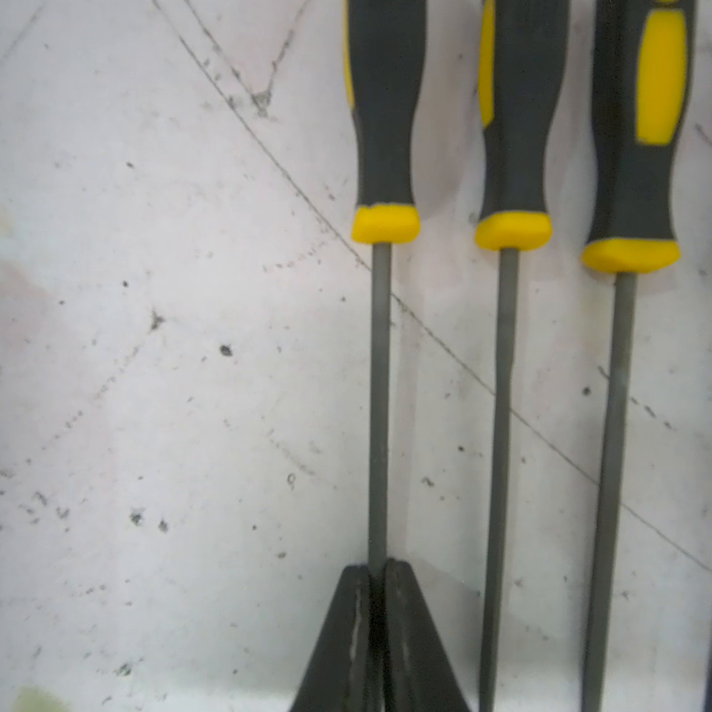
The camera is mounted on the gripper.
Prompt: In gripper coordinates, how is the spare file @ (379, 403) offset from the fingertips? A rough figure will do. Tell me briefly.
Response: Head 0 cm right, 4 cm up and 2 cm forward.

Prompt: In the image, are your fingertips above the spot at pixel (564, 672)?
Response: Yes.

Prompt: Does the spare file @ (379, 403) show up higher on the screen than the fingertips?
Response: Yes.

